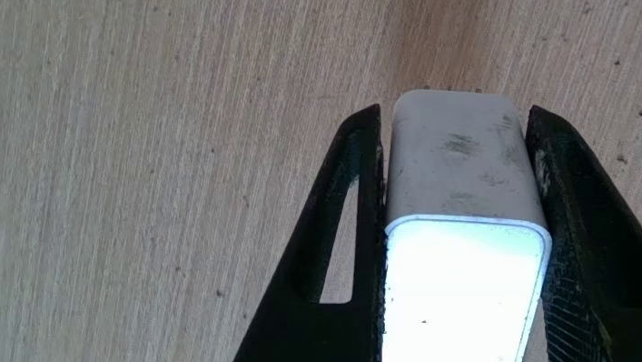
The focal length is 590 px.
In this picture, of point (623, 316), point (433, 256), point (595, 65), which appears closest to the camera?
point (623, 316)

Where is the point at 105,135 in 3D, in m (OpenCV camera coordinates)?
(-0.060, -0.013, 0.177)

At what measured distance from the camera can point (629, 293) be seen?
8.1cm

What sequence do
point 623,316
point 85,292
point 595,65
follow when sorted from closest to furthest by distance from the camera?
point 623,316, point 595,65, point 85,292

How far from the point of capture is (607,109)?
163 mm

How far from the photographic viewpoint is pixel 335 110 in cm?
17.1

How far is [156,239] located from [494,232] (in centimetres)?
12.2

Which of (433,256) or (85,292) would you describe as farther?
(85,292)

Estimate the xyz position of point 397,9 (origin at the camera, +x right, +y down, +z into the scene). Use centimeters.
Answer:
(2.1, -4.7, 16.0)

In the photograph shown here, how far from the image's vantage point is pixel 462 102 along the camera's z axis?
0.396 feet

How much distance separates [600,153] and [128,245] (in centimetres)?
14.4

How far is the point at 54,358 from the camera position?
0.20 m

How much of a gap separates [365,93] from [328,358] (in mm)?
106

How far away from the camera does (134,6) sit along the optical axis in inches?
6.49

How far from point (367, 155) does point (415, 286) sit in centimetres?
2.7

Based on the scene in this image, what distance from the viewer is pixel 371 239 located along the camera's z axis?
0.303ft

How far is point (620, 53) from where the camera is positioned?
0.517 feet

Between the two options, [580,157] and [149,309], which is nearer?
[580,157]

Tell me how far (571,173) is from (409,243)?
0.106 feet

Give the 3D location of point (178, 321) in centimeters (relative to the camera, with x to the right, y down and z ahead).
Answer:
(-4.4, 4.4, 19.6)

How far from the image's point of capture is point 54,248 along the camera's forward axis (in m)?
0.19

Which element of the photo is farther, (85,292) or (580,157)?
(85,292)
